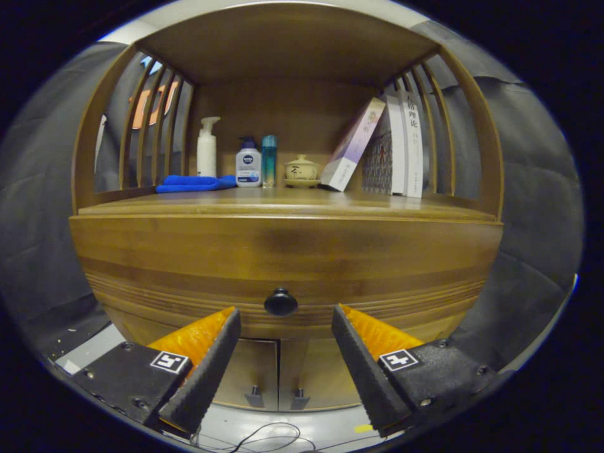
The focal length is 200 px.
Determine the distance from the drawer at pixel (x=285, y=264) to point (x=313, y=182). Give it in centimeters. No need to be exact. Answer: 29cm
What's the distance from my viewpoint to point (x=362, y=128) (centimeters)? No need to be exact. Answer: 30cm
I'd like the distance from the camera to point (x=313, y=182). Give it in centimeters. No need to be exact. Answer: 40cm
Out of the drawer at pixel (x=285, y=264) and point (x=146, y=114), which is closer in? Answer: The drawer at pixel (x=285, y=264)
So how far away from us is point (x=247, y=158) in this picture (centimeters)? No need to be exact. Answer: 40cm
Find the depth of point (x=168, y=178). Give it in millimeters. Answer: 306mm
